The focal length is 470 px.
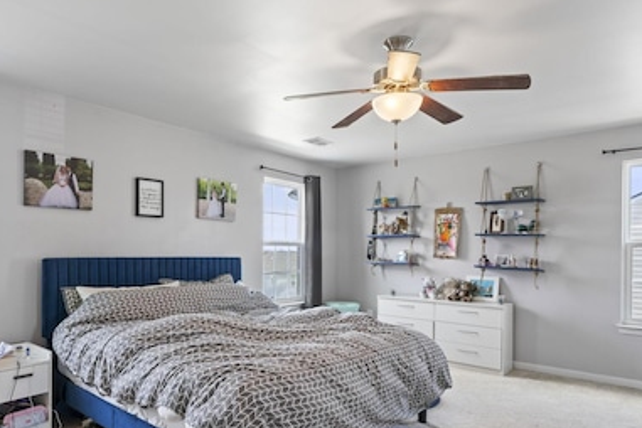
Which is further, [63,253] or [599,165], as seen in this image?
[599,165]

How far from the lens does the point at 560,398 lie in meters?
4.04

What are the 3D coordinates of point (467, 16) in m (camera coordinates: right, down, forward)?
(0.68, -0.93, 2.46)

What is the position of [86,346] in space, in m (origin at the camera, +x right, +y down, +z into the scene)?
(-1.46, 0.82, 2.72)

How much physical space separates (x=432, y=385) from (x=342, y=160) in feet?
11.5

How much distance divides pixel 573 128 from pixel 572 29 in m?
2.28

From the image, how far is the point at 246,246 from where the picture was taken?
16.5ft

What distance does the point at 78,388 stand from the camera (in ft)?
9.25

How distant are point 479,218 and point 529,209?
497 mm

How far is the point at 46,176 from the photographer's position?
3.35 meters

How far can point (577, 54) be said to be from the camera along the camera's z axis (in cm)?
299

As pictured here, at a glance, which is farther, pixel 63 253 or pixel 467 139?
pixel 467 139

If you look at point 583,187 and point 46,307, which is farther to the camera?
point 583,187

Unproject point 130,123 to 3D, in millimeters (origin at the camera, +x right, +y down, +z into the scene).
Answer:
(-1638, -756, 3969)

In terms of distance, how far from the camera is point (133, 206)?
3.96 metres

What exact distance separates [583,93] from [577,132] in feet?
4.11

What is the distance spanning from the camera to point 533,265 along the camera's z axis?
500 cm

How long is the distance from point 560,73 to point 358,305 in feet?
10.8

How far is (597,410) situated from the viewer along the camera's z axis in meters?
3.77

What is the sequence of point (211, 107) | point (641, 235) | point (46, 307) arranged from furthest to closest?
point (641, 235) > point (211, 107) > point (46, 307)

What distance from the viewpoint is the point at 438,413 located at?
353 centimetres

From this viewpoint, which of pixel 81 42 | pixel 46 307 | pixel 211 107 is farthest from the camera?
pixel 211 107

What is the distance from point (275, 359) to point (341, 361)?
37 cm
